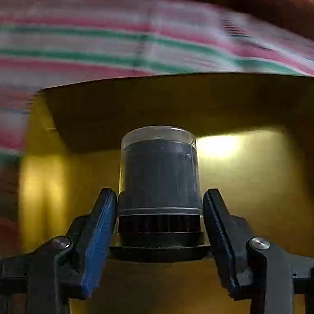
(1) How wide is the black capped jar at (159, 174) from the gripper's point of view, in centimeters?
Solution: 3.8 centimeters
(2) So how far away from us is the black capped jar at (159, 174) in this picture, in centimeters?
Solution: 10.9 centimeters
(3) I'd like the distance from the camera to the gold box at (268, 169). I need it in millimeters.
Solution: 223 millimeters
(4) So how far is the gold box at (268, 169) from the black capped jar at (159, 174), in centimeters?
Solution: 15.5 centimeters
